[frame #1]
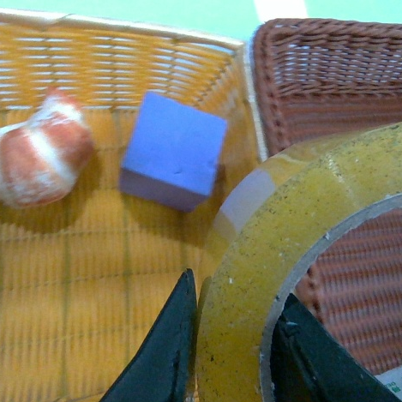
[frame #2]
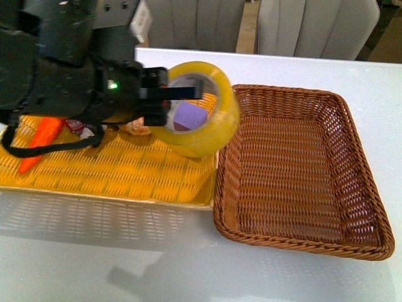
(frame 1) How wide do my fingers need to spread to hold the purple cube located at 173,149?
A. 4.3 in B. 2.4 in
B. 2.4 in
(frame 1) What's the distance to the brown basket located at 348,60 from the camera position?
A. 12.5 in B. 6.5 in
A. 12.5 in
